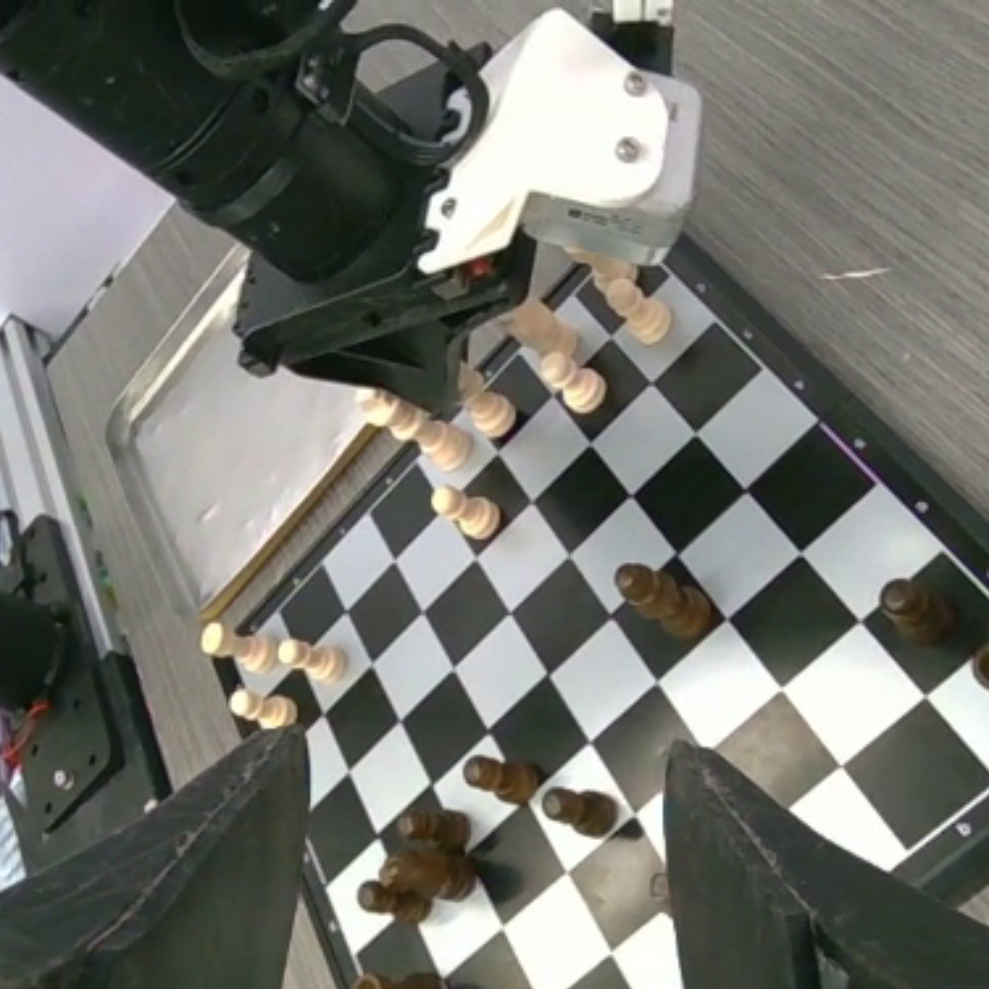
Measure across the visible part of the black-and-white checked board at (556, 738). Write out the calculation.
Physical size ≈ 27.5 cm
Opposite edges: (317, 913), (925, 471)
Size in pixels = √((925 - 317)² + (913 - 471)²) = 752 px
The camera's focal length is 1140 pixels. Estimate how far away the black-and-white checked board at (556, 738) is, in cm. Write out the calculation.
Depth = focal length · physical size / size in pixels = 1140 · 27.5 / 752 = 41.7 cm
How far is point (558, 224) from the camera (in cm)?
30.3
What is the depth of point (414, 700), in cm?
44.8
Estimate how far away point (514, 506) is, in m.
0.444
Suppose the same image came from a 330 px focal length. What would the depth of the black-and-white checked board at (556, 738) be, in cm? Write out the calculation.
Depth = focal length · physical size / size in pixels = 330 · 27.5 / 752 = 12.1 cm
